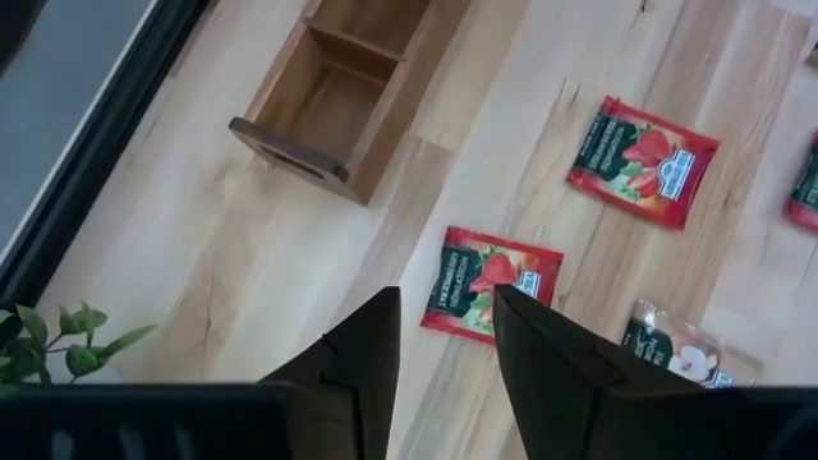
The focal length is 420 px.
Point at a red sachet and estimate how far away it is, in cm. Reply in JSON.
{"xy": [643, 159], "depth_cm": 26.1}
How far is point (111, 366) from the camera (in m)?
0.28
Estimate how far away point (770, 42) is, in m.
0.27
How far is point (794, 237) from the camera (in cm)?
24.8
